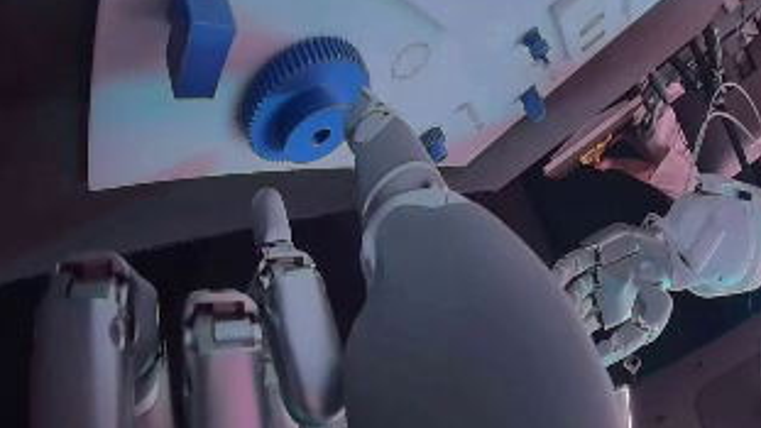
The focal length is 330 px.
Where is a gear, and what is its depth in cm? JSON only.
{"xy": [294, 111], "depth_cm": 12.5}
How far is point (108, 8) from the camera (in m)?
0.07
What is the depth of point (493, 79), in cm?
22.8
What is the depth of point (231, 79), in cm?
11.5
